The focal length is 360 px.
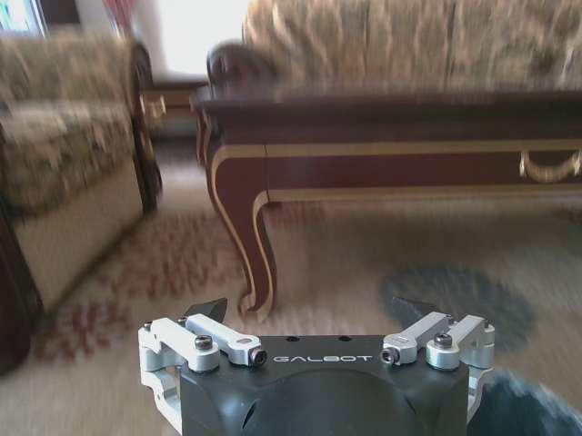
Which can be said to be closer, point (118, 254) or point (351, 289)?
point (351, 289)

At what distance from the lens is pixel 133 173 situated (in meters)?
1.226

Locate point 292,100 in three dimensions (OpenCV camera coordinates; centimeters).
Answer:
(0.0, -20.3, 59.3)

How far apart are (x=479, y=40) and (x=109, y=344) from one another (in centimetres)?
216.2

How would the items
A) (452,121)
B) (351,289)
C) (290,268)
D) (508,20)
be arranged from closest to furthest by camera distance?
(452,121) < (351,289) < (290,268) < (508,20)

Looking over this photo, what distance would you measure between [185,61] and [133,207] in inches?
61.08

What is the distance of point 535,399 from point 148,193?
131.0cm

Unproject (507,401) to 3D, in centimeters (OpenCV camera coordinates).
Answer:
(22.0, 18.2, 36.3)

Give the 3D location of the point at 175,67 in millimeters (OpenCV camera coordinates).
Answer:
(-781, -1043, 2391)

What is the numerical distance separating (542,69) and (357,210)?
1365 millimetres

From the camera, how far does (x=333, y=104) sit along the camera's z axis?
59.5cm

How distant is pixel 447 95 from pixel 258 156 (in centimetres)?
33.6

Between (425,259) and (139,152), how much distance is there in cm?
102.5

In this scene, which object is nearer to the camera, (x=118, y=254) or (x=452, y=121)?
(x=452, y=121)

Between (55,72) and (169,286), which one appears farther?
(55,72)

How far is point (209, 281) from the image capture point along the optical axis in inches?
39.30

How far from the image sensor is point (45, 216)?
77.3 cm

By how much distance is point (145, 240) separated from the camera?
124.3 cm

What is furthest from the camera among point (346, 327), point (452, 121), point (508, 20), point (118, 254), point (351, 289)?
point (508, 20)

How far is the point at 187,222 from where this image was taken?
136.6 cm

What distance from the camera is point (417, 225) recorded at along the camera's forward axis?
1.305 m

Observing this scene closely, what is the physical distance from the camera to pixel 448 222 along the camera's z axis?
131.3cm

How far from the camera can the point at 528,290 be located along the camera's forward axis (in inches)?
36.17
